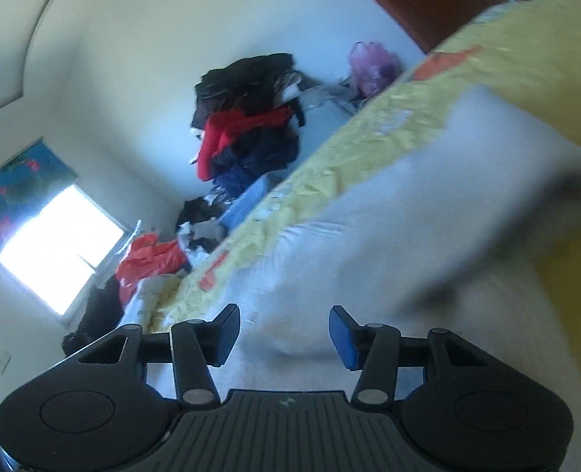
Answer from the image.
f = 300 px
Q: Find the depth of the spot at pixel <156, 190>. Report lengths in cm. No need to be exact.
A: around 279 centimeters
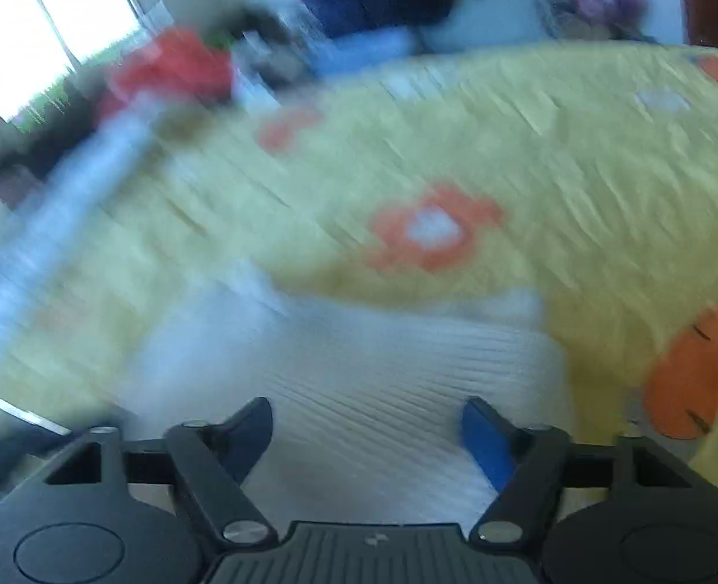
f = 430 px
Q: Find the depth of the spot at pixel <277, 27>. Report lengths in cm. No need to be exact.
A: around 214 centimeters
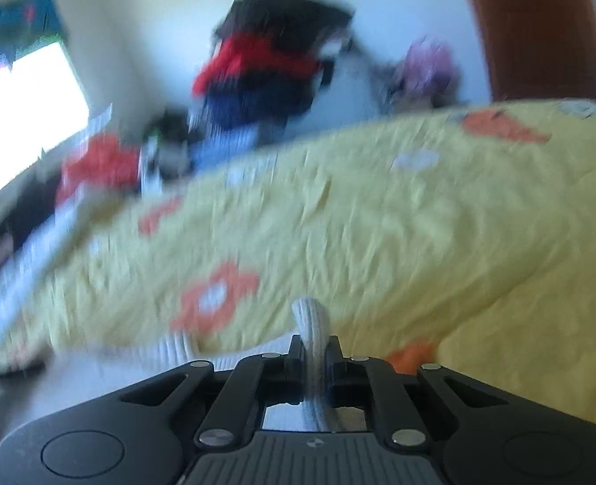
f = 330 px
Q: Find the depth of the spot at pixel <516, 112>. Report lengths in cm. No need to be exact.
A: around 40 centimeters
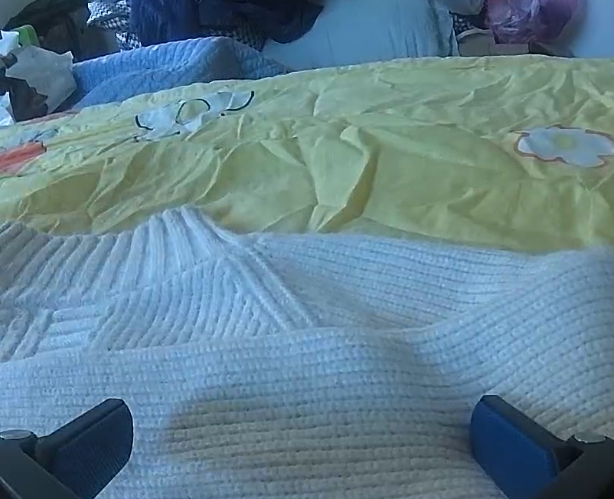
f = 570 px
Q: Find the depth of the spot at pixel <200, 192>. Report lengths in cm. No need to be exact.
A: around 31 centimeters
